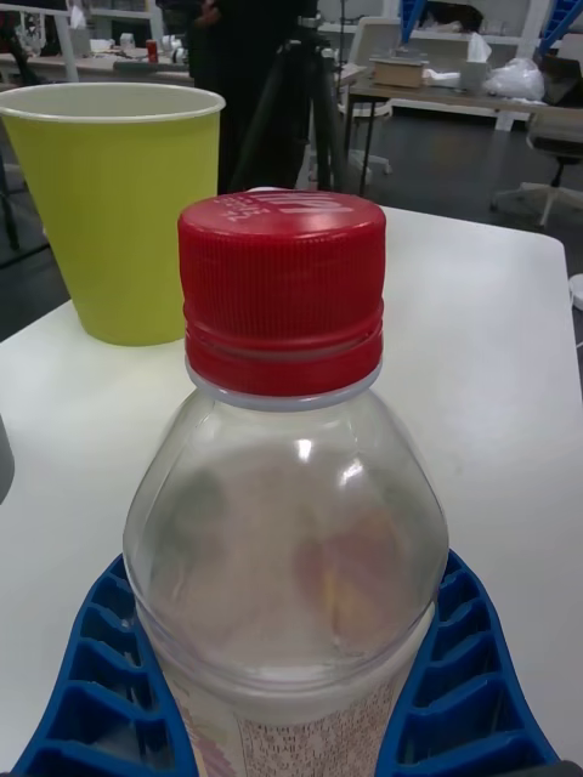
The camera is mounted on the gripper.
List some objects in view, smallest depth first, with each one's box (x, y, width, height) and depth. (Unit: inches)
1. black tripod: [228, 15, 118, 177]; 49.1 in
2. white plastic bag: [485, 58, 59, 43]; 86.6 in
3. white tissue: [468, 33, 24, 30]; 92.7 in
4. cardboard box: [372, 57, 52, 30]; 96.0 in
5. office chair: [492, 113, 91, 115]; 107.7 in
6. office chair: [339, 17, 62, 165]; 117.6 in

